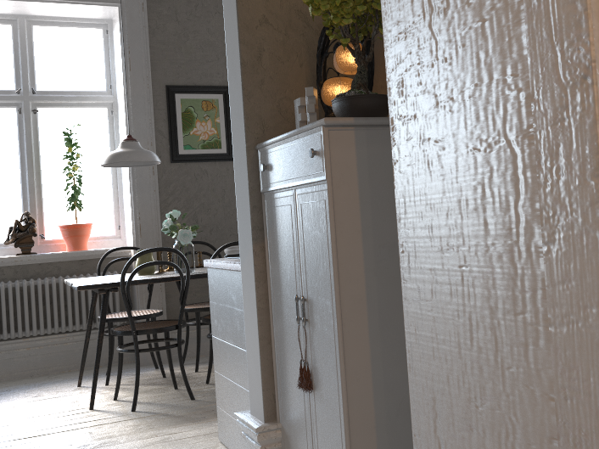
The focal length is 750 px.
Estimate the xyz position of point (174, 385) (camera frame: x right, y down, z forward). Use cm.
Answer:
(-78, 102, 492)

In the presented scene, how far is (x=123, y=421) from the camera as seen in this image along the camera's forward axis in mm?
4226

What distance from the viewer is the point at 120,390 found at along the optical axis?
504cm

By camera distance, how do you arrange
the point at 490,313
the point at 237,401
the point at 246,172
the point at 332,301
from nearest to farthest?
the point at 490,313, the point at 332,301, the point at 246,172, the point at 237,401

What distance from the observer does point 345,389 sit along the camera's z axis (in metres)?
2.16

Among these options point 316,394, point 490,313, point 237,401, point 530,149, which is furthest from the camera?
point 237,401

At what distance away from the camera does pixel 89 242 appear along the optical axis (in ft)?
20.3

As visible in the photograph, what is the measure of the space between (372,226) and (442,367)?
53.4 inches

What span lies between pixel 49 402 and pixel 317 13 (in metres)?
3.52

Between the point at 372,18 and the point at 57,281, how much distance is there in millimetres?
4231

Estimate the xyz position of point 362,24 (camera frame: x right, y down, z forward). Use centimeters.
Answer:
(20, -65, 241)

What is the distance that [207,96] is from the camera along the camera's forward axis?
616 cm

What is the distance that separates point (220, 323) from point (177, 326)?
118 centimetres

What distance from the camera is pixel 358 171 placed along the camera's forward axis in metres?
2.19

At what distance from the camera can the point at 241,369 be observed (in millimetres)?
3193

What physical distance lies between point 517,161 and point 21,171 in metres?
5.86

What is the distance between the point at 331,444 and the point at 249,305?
719 millimetres

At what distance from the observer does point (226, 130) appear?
244 inches

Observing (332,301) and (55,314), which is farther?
(55,314)

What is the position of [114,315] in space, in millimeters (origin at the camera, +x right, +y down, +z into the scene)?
(-1298, 637, 5512)

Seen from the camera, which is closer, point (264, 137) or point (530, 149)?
point (530, 149)

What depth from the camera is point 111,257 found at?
6.10m

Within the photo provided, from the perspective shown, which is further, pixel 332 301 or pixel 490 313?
pixel 332 301
